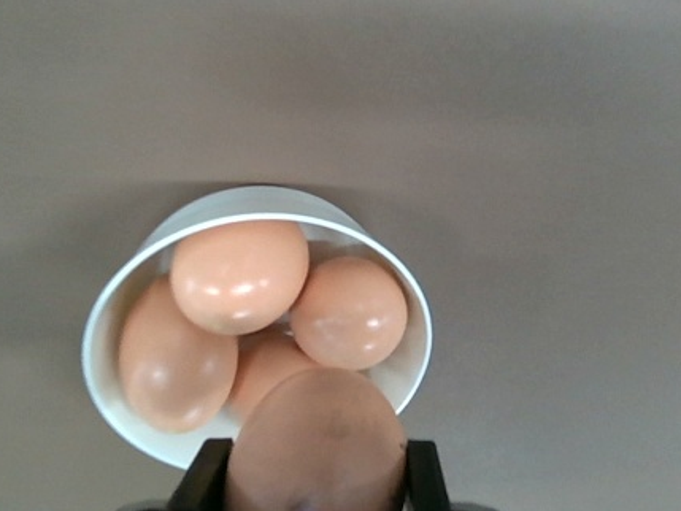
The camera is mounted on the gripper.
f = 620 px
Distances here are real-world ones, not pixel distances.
As the crow flies, point (121, 8) to point (357, 364) is 5.4 inches.
Looking through the camera, point (480, 427) is about 12.5 inches away.
The distance from the camera to point (515, 118) comes out to 9.0 inches.
The distance from the camera to point (130, 464) is 11.5 inches.
As the crow flies, point (64, 65) to point (515, 118) is 6.2 inches.
Point (357, 364) appears at a camera distance of 8.5 inches.
